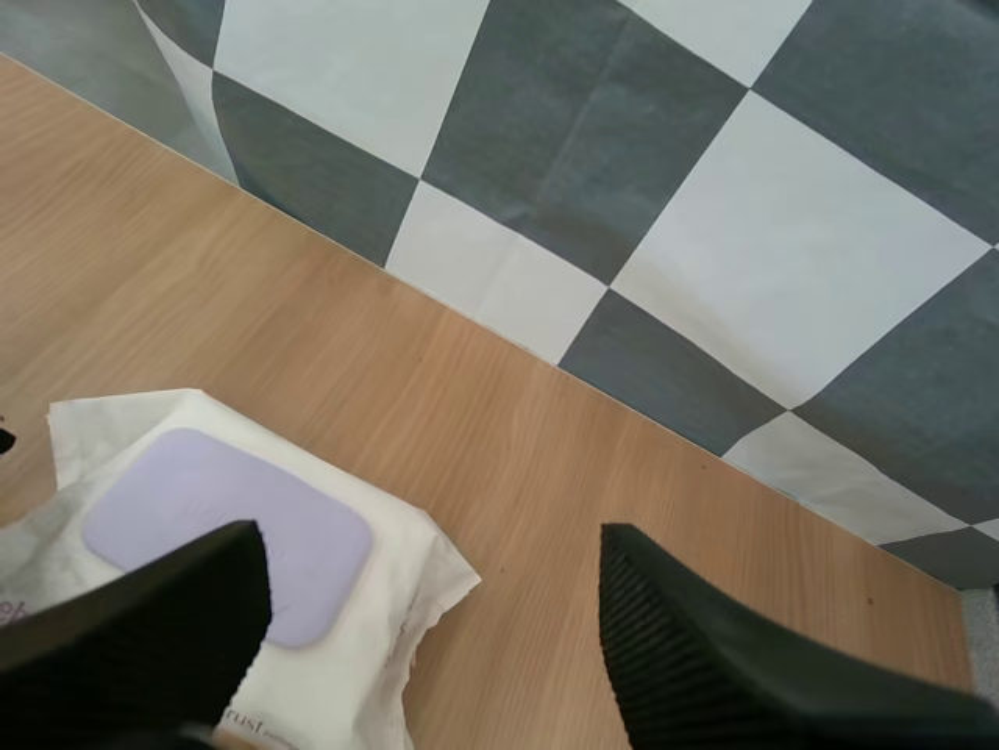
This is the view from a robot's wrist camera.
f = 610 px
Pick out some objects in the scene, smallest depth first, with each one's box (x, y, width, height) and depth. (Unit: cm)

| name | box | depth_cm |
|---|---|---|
| small black object | [599, 525, 400, 225] | 7.5 |
| small black object | [0, 522, 272, 228] | 8.2 |
| white wet wipes pack | [0, 391, 479, 359] | 25.2 |
| checkered sheet | [137, 0, 862, 588] | 36.5 |

